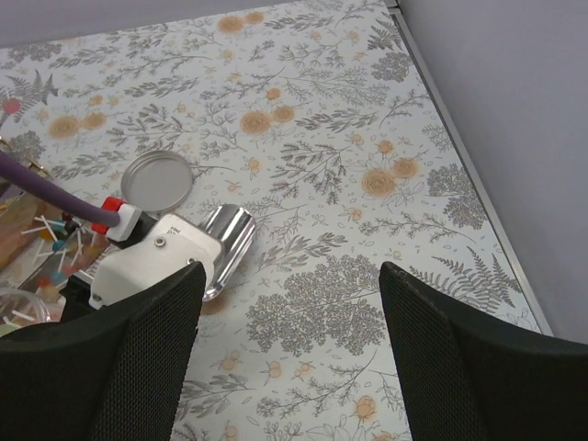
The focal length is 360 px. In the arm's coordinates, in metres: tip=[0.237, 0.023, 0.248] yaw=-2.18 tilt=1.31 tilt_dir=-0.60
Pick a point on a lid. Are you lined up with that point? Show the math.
Lid: pixel (158, 181)
Where the gripper would land if lowered straight down: (300, 342)
Error right in the picture ≈ -0.176 m
Error up in the picture ≈ 0.192 m
Picture right, in the arm's axes = (cos(yaw), sin(yaw)) = (cos(-2.18), sin(-2.18)) = (-0.572, -0.820)
Picture up, in the arm's axes = (-sin(yaw), cos(yaw)) = (0.820, -0.572)
Move = error right * picture right + error up * picture up = -0.176 * (-0.572, -0.820) + 0.192 * (0.820, -0.572) = (0.258, 0.034) m
New position = tip + move = (0.237, 0.023) + (0.258, 0.034) = (0.495, 0.057) m
Distance to move = sqrt(0.258^2 + 0.034^2) = 0.260 m
Lined up (within 0.02 m)? 0.260 >= 0.02, so no
